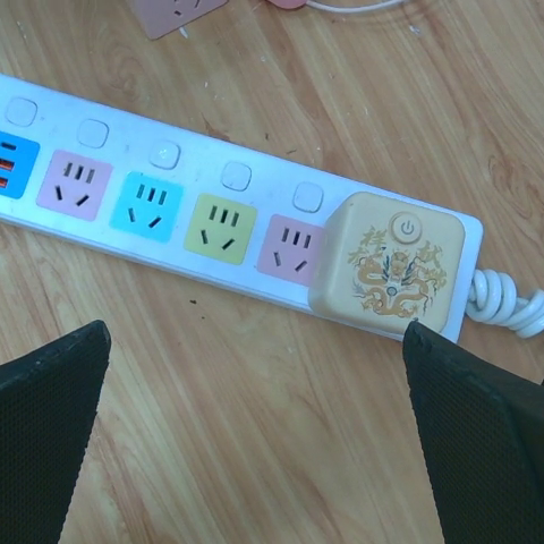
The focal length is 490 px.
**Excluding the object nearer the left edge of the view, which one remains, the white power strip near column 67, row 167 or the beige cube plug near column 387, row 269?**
the beige cube plug

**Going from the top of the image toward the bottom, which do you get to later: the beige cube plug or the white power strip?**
the beige cube plug

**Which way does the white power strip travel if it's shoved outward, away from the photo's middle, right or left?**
left

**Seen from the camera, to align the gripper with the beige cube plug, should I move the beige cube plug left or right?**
left

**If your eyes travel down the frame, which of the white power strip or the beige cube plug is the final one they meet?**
the beige cube plug

